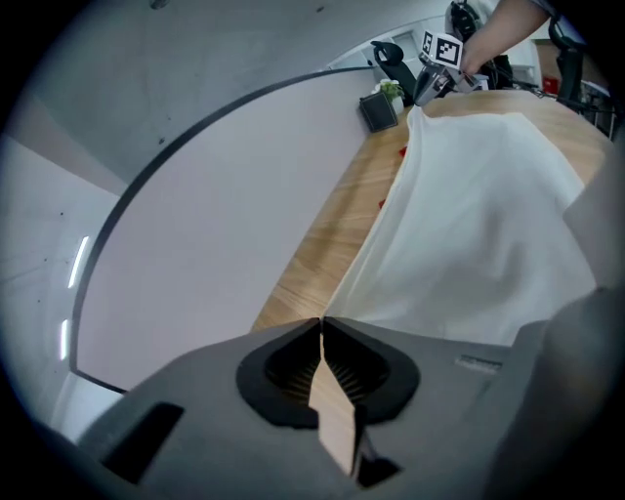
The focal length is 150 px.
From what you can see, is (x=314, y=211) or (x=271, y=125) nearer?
(x=271, y=125)

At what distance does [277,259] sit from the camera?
0.240 m

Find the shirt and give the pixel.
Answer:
(479, 216)

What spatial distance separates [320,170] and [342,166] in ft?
0.281

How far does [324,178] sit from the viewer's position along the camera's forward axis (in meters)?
0.299

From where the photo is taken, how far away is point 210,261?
16.6 centimetres

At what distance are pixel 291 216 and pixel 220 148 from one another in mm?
150

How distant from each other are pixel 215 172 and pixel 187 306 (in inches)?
6.94

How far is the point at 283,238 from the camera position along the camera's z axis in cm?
24.4

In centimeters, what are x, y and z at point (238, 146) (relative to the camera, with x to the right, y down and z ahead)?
(-11.1, -14.1, 17.1)

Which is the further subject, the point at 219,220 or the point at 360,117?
the point at 360,117

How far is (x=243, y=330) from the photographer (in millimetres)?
203

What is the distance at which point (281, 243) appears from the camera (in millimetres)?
243

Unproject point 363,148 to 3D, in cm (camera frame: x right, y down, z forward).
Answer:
(13.5, -28.5, 37.3)

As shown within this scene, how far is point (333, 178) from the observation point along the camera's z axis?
320 millimetres

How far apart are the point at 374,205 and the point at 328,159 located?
0.548 ft

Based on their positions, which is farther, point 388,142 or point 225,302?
point 388,142

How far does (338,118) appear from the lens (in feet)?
1.025
